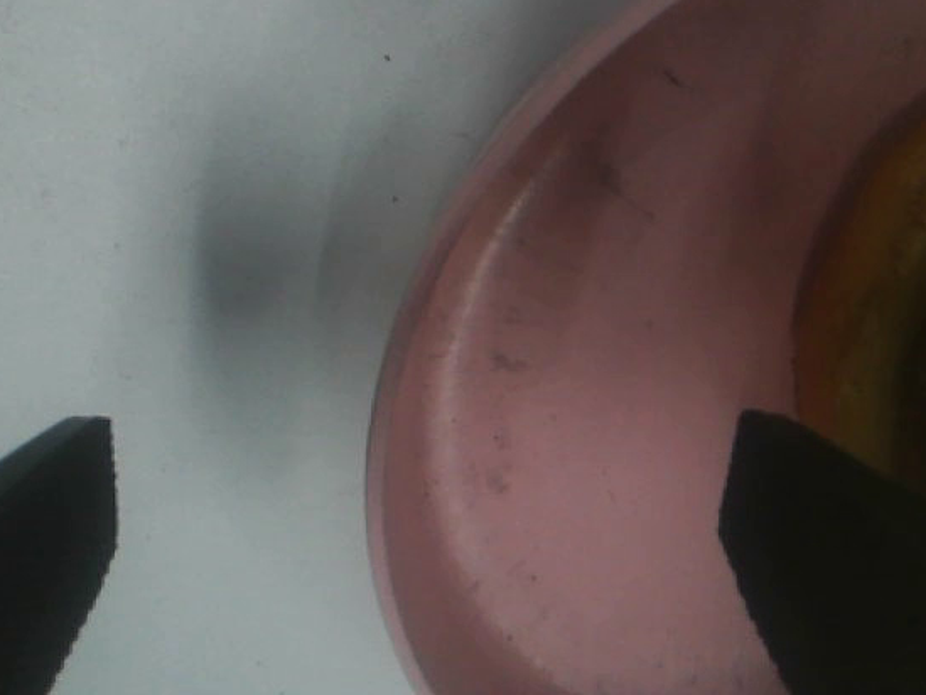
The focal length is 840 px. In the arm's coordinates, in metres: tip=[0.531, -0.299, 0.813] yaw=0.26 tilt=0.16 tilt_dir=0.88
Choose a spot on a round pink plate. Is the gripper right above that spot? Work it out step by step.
Round pink plate: pixel (591, 393)
Going straight down, the gripper lands at: (399, 394)
Gap right in the image ≈ 0.036 m
Gap up in the image ≈ -0.002 m
Image right, in the arm's axes = (cos(yaw), sin(yaw)) = (cos(0.26), sin(0.26)) = (0.966, 0.257)
Image up, in the arm's axes = (-sin(yaw), cos(yaw)) = (-0.257, 0.966)
Move = gap right × image right + gap up × image up = 0.036 × (0.966, 0.257) + (-0.002) × (-0.257, 0.966) = (0.035, 0.007) m
Target = tip + move = (0.531, -0.299) + (0.035, 0.007) = (0.566, -0.292) m
Length of the move = √(0.035² + 0.007²) = 0.036 m
Lined up (within 0.02 m)? 0.036 ≥ 0.02, so no
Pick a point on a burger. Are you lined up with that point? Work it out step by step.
Burger: pixel (894, 309)
Going straight down, the gripper lands at: (399, 394)
Gap right in the image ≈ 0.086 m
Gap up in the image ≈ 0.015 m
Image right, in the arm's axes = (cos(yaw), sin(yaw)) = (cos(0.26), sin(0.26)) = (0.966, 0.257)
Image up, in the arm's axes = (-sin(yaw), cos(yaw)) = (-0.257, 0.966)
Move = gap right × image right + gap up × image up = 0.086 × (0.966, 0.257) + 0.015 × (-0.257, 0.966) = (0.079, 0.037) m
Target = tip + move = (0.531, -0.299) + (0.079, 0.037) = (0.610, -0.262) m
Length of the move = √(0.079² + 0.037²) = 0.087 m
Lined up (within 0.02 m)? 0.087 ≥ 0.02, so no
